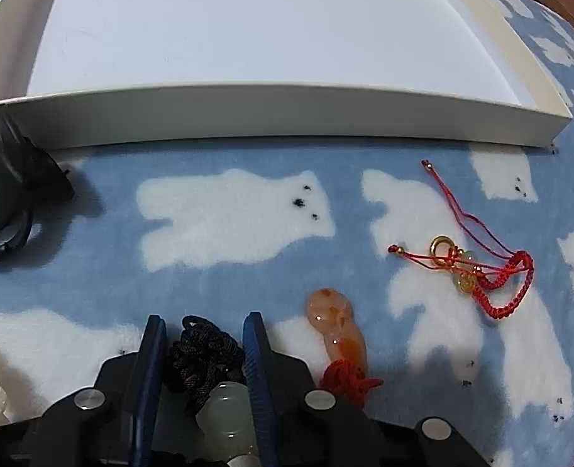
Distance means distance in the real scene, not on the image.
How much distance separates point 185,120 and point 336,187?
0.224ft

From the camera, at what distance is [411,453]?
69 millimetres

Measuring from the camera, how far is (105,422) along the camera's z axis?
67mm

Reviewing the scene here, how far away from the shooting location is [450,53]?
0.24 m

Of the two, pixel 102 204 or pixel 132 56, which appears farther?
pixel 132 56

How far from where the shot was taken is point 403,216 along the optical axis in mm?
167

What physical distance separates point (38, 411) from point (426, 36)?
1.001 feet

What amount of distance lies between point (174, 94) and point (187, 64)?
0.194 ft

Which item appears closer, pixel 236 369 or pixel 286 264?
pixel 236 369

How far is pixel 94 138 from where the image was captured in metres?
0.14

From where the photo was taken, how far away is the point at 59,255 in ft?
0.41

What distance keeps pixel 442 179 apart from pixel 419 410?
0.11 meters

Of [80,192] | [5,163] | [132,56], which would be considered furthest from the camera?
[132,56]

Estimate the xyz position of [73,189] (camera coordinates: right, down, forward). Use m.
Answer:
(-0.084, -0.018, 0.137)

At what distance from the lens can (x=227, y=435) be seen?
0.341ft

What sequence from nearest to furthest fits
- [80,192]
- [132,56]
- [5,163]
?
[5,163] < [80,192] < [132,56]

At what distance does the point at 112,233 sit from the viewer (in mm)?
134

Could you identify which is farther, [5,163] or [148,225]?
[148,225]

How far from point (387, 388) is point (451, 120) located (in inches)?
4.98

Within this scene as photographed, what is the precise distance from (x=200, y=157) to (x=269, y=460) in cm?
12.2

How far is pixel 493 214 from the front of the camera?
7.19 inches

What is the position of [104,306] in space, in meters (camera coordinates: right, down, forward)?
(-0.062, 0.026, 0.122)

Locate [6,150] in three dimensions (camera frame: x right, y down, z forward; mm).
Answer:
(-95, -30, 106)
